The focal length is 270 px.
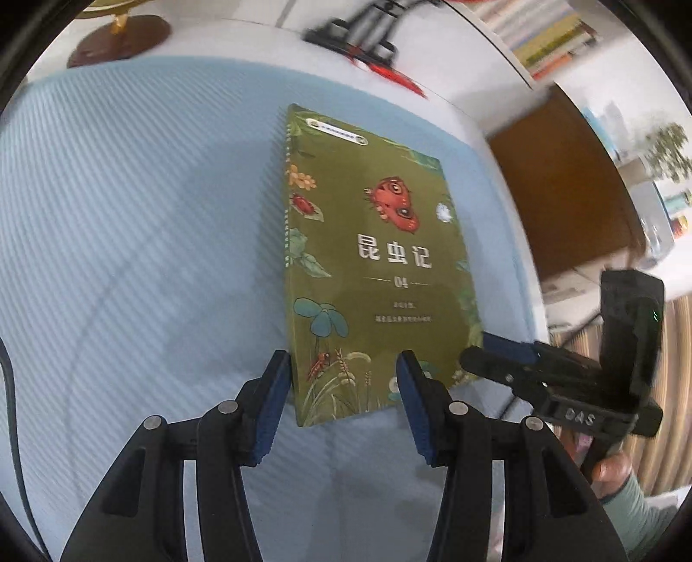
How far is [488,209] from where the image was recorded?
1.020 ft

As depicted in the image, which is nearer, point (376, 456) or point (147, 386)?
point (147, 386)

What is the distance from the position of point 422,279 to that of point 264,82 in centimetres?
22.3

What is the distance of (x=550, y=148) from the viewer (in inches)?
14.54

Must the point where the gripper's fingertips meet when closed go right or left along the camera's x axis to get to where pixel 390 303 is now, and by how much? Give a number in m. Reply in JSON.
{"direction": "right", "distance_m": 0.030}

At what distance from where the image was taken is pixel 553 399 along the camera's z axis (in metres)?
0.099

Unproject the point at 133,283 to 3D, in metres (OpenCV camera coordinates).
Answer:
(-0.107, -0.002, 0.105)

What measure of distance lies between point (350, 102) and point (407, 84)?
0.203 metres

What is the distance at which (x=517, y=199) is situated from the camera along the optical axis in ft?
1.515

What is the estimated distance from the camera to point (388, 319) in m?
0.160

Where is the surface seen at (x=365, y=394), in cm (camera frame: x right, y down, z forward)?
(1.3, 6.0, 14.1)

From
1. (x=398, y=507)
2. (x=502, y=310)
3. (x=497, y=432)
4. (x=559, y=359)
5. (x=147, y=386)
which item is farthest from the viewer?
(x=502, y=310)

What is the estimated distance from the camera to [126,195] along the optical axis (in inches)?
4.32

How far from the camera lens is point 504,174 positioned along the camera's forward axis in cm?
48.8

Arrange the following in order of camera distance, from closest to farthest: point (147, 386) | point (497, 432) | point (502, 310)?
point (497, 432)
point (147, 386)
point (502, 310)

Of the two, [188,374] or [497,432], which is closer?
[497,432]

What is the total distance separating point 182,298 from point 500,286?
30.5 cm

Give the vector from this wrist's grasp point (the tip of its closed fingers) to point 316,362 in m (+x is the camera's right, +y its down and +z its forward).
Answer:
(-0.013, 0.004, 0.002)

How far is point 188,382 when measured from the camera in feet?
0.358

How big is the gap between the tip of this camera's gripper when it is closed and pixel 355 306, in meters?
0.033

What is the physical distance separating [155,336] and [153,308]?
0.015 m

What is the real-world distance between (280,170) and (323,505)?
0.219m

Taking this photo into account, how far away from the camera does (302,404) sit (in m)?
0.123

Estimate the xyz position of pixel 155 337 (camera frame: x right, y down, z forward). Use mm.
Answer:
(-92, 24, 106)

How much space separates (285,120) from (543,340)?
1.494 feet

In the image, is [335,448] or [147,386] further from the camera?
[335,448]

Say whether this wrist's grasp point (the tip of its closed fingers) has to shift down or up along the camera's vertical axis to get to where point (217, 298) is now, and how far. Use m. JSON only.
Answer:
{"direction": "up", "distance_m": 0.029}
